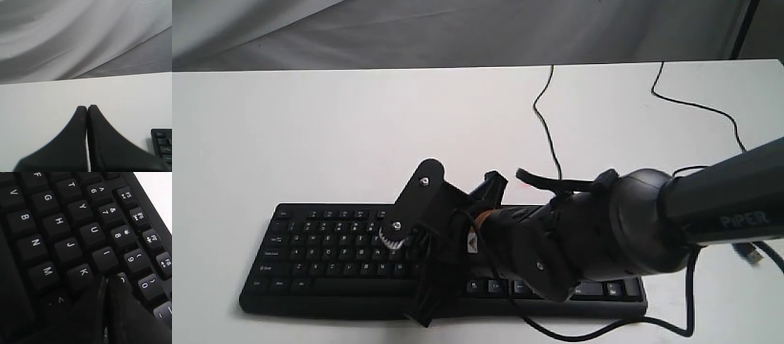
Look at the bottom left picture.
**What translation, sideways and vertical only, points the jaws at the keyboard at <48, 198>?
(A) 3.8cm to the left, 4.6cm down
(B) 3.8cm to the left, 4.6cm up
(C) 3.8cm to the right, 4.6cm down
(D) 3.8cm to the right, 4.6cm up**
(B) 3.8cm to the left, 4.6cm up

